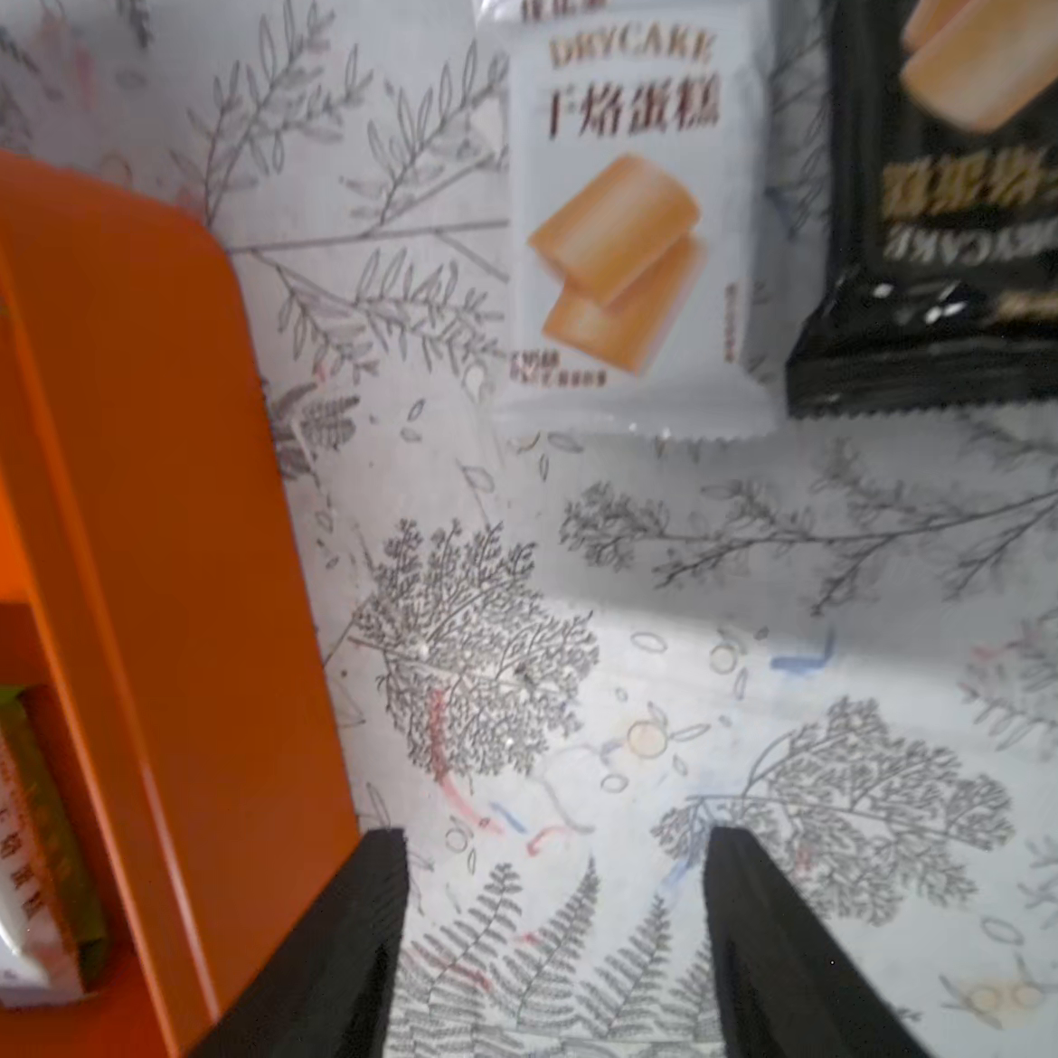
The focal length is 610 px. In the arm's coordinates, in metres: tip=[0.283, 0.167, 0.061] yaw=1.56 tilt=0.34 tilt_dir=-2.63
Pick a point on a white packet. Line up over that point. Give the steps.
White packet: pixel (639, 53)
Going straight down, the gripper lands at: (596, 711)
Error right in the image ≈ 0.008 m
Error up in the image ≈ 0.119 m
Image right, in the arm's axes = (cos(yaw), sin(yaw)) = (cos(1.56), sin(1.56)) = (0.011, 1.000)
Image up, in the arm's axes = (-sin(yaw), cos(yaw)) = (-1.000, 0.011)
Move = error right * image right + error up * image up = 0.008 * (0.011, 1.000) + 0.119 * (-1.000, 0.011) = (-0.119, 0.009) m
Target = tip + move = (0.283, 0.167) + (-0.119, 0.009) = (0.164, 0.176) m
Distance to move = sqrt((-0.119)^2 + 0.009^2) = 0.119 m
Lined up before moving (within 0.02 m)? 0.119 >= 0.02, so no
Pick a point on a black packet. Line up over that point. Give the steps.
Black packet: pixel (983, 128)
Going straight down, the gripper lands at: (596, 711)
Error right in the image ≈ 0.061 m
Error up in the image ≈ 0.106 m
Image right, in the arm's axes = (cos(yaw), sin(yaw)) = (cos(1.56), sin(1.56)) = (0.011, 1.000)
Image up, in the arm's axes = (-sin(yaw), cos(yaw)) = (-1.000, 0.011)
Move = error right * image right + error up * image up = 0.061 * (0.011, 1.000) + 0.106 * (-1.000, 0.011) = (-0.105, 0.062) m
Target = tip + move = (0.283, 0.167) + (-0.105, 0.062) = (0.178, 0.229) m
Distance to move = sqrt((-0.105)^2 + 0.062^2) = 0.122 m
Lined up before moving (within 0.02 m)? 0.122 >= 0.02, so no
